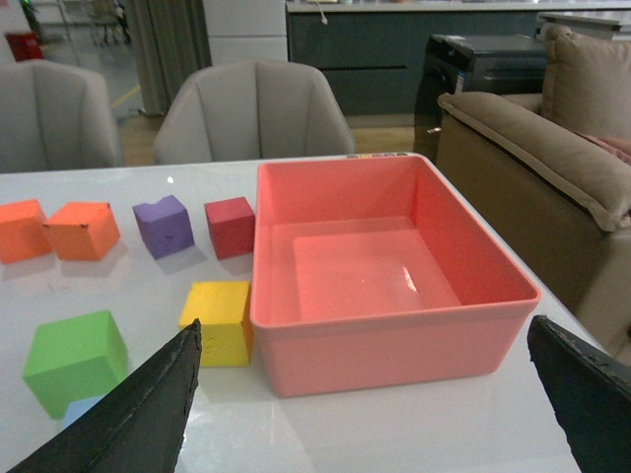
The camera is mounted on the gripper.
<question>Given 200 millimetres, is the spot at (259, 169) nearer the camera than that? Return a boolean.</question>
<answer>False</answer>
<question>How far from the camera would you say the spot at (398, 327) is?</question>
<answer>323 millimetres</answer>
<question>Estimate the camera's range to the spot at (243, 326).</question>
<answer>367 millimetres</answer>
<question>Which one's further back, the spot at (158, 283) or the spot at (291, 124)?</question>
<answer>The spot at (291, 124)</answer>
